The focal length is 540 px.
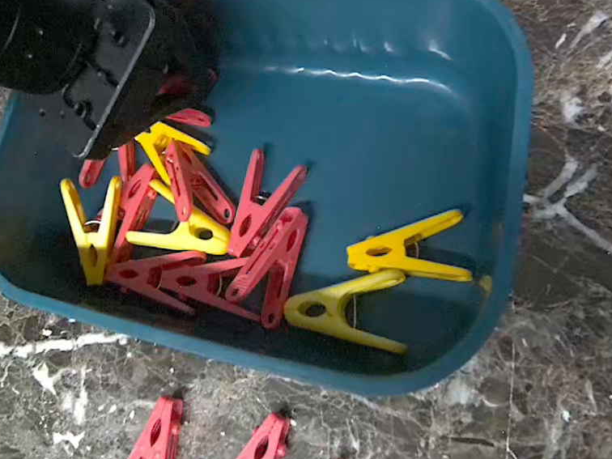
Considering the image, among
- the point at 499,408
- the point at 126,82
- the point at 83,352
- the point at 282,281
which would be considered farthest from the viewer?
the point at 83,352

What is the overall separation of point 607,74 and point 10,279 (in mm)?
299

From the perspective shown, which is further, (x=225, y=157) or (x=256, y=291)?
(x=225, y=157)

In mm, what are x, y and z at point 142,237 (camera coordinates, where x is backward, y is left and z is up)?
(-286, 87, -4)

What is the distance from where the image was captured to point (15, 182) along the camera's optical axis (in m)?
0.27

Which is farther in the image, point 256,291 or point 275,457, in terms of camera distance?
point 256,291

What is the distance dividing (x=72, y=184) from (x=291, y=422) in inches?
6.55

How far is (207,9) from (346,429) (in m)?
0.21

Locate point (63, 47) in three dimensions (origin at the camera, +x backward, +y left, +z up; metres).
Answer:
(-0.201, 0.094, 0.066)

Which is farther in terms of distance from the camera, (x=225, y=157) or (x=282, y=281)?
(x=225, y=157)

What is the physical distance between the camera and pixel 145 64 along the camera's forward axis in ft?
0.69

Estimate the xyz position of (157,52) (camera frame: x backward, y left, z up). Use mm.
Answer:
(-210, 60, 66)

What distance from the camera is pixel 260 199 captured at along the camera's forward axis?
0.942ft

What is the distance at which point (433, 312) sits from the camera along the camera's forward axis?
25.7 cm

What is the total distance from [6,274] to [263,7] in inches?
6.84

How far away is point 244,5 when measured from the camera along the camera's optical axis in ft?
0.89

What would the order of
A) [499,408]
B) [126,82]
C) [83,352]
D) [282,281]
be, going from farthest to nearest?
[83,352], [282,281], [499,408], [126,82]

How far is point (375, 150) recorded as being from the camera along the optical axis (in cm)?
28.5

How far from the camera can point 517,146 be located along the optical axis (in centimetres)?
20.4

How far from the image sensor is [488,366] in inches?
9.94

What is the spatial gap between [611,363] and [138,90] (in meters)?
0.22

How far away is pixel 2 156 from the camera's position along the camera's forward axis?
265 millimetres

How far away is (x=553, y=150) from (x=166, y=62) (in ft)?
0.61
